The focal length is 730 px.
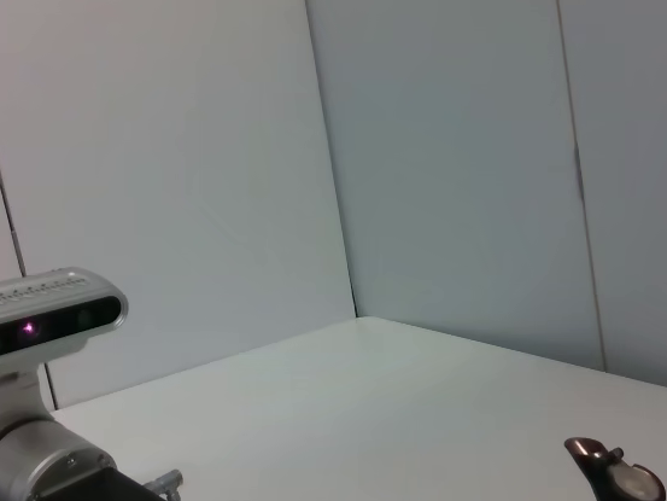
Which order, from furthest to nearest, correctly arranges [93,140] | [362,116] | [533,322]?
[362,116] > [93,140] > [533,322]

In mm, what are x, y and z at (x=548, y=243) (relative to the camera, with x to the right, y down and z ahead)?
(209, -7, 718)

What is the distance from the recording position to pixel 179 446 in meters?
0.660

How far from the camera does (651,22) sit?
0.574 meters

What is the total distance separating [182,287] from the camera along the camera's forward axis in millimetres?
898

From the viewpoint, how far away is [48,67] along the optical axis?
2.646 ft

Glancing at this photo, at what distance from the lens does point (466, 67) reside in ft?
2.466

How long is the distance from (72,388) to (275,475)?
376mm

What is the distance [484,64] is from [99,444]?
52.5 centimetres

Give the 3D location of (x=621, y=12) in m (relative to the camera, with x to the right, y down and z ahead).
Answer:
(0.230, -0.190, 0.595)

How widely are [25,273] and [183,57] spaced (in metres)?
0.311

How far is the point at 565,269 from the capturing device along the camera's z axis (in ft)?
2.324

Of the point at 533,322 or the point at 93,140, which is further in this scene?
the point at 93,140

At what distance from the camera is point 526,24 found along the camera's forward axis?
677 mm

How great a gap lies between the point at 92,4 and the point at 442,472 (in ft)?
2.070

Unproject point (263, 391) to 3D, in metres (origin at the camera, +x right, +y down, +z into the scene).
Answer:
(-0.074, 0.149, 0.770)

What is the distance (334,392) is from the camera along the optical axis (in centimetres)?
73.0

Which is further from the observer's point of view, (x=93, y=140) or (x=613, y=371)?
(x=93, y=140)

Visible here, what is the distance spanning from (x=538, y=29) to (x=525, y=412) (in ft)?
1.113

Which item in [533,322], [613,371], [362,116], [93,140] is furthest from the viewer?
[362,116]

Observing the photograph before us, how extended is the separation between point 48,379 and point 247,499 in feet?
1.301

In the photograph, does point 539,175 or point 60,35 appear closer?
point 539,175

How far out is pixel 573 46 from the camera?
641mm
